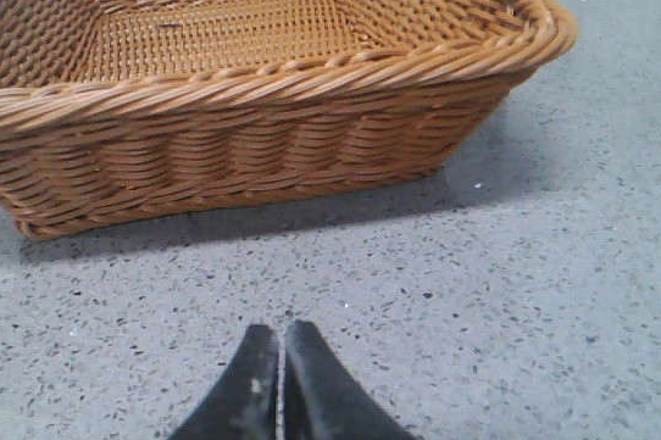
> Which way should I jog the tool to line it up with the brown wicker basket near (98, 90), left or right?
That's left.
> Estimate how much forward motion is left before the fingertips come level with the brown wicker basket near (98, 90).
84 mm in the pointing direction.
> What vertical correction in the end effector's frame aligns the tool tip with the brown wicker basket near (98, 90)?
Move the gripper 46 mm up.
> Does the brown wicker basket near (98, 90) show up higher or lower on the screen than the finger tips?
The brown wicker basket near (98, 90) is higher in the photo.
